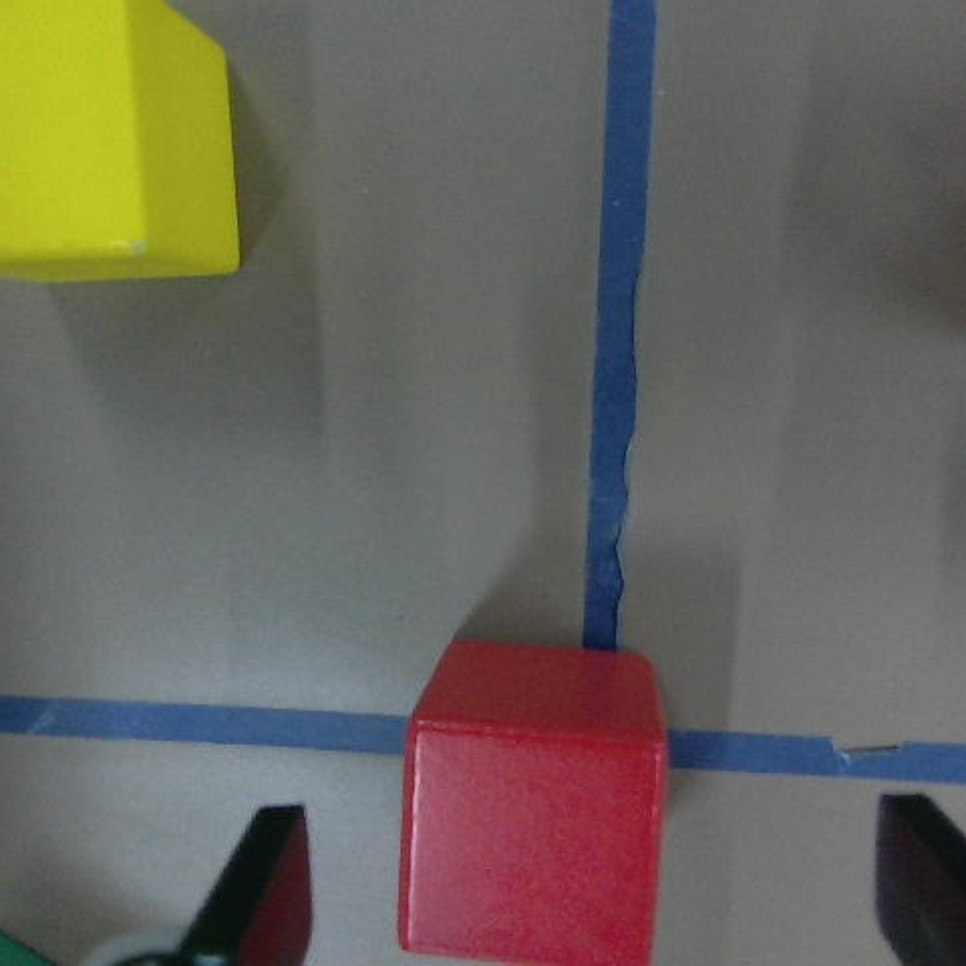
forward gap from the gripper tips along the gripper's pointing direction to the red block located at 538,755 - 16 millimetres.
